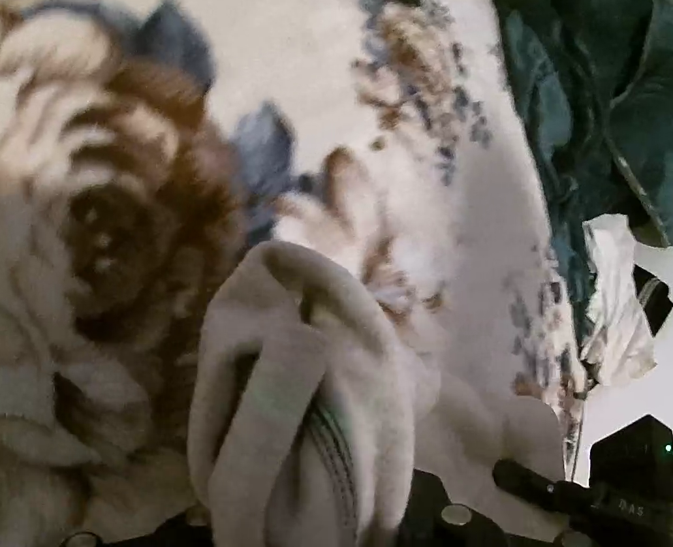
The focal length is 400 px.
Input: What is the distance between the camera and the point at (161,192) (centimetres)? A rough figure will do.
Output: 13
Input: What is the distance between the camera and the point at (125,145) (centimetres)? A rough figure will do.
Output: 12
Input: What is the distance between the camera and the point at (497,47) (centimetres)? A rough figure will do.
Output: 38
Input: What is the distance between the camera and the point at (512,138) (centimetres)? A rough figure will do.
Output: 37
